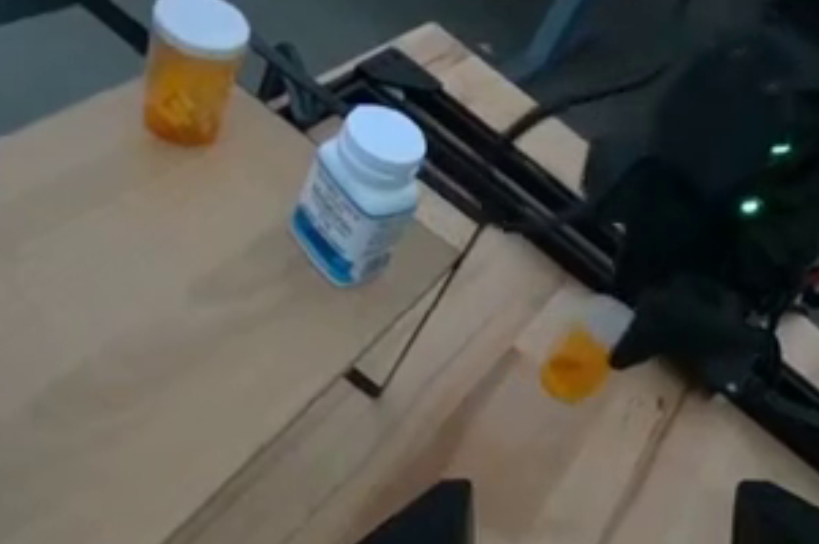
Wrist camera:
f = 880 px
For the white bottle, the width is 6 cm.
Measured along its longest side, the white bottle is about 9 cm.
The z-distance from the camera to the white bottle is 42 cm.
